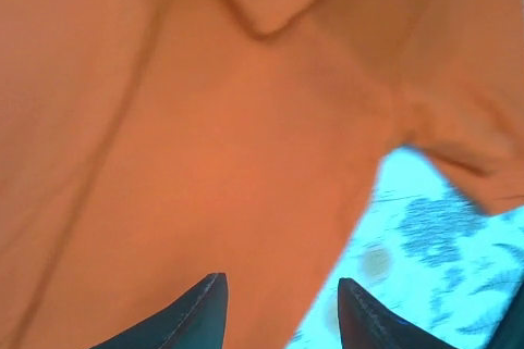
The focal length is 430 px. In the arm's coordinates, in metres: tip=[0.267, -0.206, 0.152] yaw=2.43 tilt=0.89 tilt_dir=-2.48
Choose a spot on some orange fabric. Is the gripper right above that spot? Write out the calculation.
Orange fabric: at (156, 132)
Where the gripper would land: (233, 258)
Error right in the picture: about -0.048 m
Error up in the picture: about 0.079 m
Picture right, in the arm's axes = (cos(yaw), sin(yaw)) = (cos(2.43), sin(2.43)) = (-0.757, 0.653)
Picture up, in the arm's axes = (-sin(yaw), cos(yaw)) = (-0.653, -0.757)
Move = error right * picture right + error up * picture up = -0.048 * (-0.757, 0.653) + 0.079 * (-0.653, -0.757) = (-0.015, -0.091) m
Target = tip + move = (0.267, -0.206) + (-0.015, -0.091) = (0.252, -0.297) m
Distance to move = sqrt((-0.015)^2 + (-0.091)^2) = 0.092 m
Lined up (within 0.02 m)? 0.092 >= 0.02, so no
